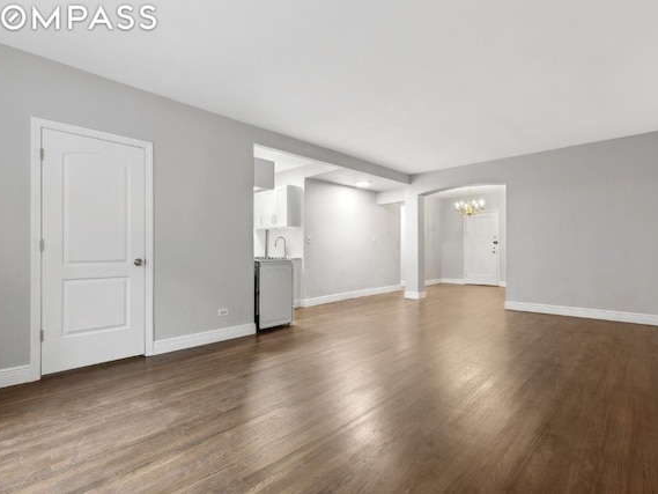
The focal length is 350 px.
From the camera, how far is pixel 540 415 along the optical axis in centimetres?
215

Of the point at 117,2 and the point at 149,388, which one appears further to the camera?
the point at 149,388

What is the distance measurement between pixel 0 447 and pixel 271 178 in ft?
13.2

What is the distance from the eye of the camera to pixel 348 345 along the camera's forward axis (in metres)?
3.83

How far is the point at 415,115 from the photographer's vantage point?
13.3ft

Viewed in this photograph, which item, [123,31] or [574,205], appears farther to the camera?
[574,205]

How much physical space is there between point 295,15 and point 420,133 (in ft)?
9.00

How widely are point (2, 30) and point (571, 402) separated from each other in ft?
15.7

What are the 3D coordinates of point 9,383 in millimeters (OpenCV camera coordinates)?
(-2466, 1057, 2773)

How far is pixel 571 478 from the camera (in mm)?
1558

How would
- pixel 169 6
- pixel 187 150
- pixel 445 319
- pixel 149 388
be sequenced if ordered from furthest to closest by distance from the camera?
pixel 445 319 > pixel 187 150 > pixel 149 388 > pixel 169 6

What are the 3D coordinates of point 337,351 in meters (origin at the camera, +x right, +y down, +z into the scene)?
(0.09, 1.08, 3.61)

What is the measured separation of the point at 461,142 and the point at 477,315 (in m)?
2.65

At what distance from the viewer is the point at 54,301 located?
3.02 metres

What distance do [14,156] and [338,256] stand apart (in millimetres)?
5257

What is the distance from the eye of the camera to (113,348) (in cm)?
335

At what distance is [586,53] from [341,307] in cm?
485

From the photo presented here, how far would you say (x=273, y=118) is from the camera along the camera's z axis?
4.17 meters

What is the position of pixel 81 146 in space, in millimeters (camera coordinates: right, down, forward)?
(-2183, -889, 3151)

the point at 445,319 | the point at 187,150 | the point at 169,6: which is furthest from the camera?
the point at 445,319

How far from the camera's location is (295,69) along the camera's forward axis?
3.06 metres

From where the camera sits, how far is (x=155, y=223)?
3568 millimetres

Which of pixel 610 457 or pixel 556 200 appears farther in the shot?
pixel 556 200
